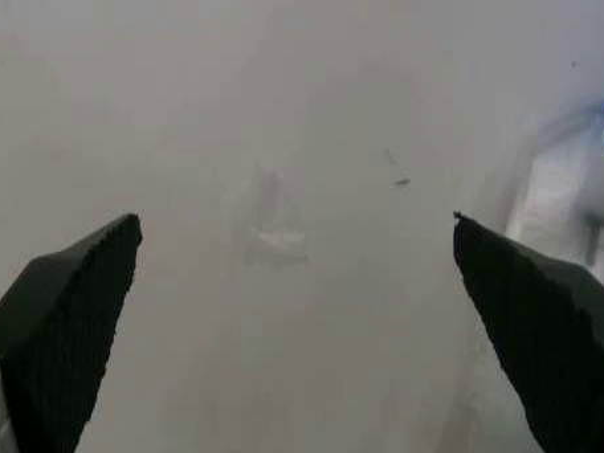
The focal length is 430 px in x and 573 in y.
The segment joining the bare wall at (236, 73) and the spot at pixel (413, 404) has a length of 28.4 cm.
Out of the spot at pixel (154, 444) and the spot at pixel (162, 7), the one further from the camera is the spot at pixel (154, 444).
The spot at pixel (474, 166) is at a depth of 38.6 cm.
